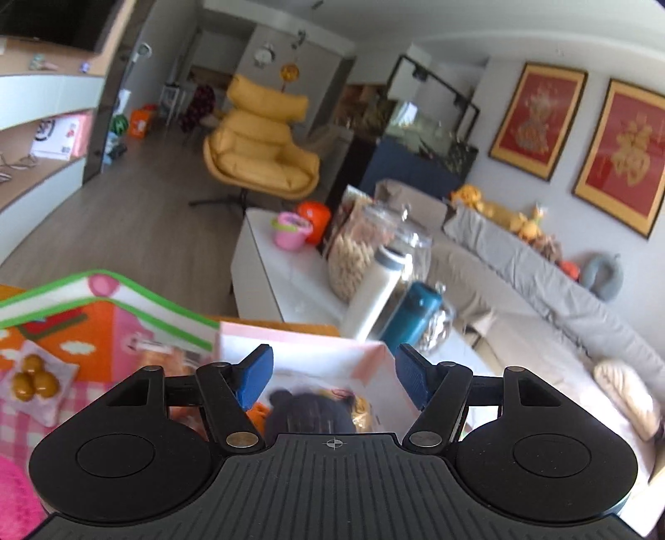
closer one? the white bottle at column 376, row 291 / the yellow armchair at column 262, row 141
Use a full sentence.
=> Weighing the white bottle at column 376, row 291 against the yellow armchair at column 262, row 141 for camera distance, the nearer is the white bottle.
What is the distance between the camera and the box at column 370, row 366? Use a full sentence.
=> The box at column 370, row 366 is at a depth of 37.1cm.
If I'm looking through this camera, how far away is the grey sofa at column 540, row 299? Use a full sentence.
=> By my estimate, the grey sofa at column 540, row 299 is 160.5cm from the camera.
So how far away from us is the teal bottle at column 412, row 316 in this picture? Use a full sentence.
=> The teal bottle at column 412, row 316 is at a depth of 51.6cm.
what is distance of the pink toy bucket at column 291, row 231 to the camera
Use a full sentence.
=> The distance between the lens and the pink toy bucket at column 291, row 231 is 93.4cm.
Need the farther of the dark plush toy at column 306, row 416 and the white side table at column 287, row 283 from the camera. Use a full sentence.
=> Of the dark plush toy at column 306, row 416 and the white side table at column 287, row 283, the one sitting further away is the white side table.
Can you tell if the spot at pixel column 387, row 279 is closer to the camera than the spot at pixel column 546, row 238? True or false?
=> true
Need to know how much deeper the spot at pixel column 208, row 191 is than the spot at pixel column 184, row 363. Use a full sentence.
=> The extra depth of the spot at pixel column 208, row 191 over the spot at pixel column 184, row 363 is 208.9cm.
